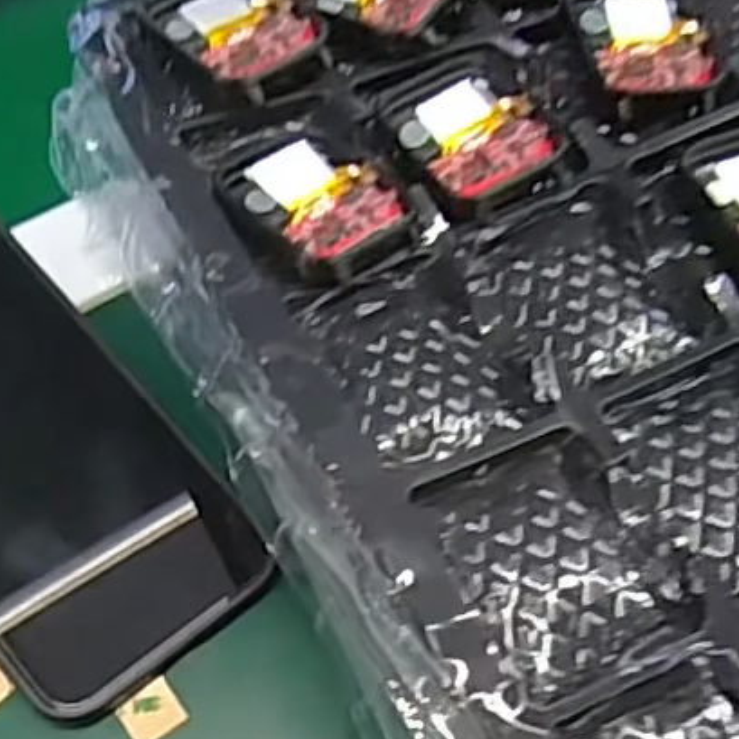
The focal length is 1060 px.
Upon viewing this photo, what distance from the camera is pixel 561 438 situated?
23.5 cm

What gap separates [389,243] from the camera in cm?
25.5

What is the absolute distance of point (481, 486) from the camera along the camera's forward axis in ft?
0.743

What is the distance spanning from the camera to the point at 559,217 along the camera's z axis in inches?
10.88

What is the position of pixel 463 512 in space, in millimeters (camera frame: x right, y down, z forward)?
(20, 31, 222)

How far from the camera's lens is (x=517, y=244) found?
270 mm

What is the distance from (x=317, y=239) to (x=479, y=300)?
1.63 inches

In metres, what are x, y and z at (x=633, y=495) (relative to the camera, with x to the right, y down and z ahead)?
(0.058, 0.028, 0.231)

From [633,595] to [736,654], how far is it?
0.077 feet

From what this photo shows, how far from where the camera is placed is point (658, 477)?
0.234m

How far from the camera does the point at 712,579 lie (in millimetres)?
219

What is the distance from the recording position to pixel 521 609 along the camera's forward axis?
0.691 ft

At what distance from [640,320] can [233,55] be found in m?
0.122

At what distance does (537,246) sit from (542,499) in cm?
7.2

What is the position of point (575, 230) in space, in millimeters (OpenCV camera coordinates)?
(52, -34, 274)

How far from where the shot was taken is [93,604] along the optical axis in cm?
27.7

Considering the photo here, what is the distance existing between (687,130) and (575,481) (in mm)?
107
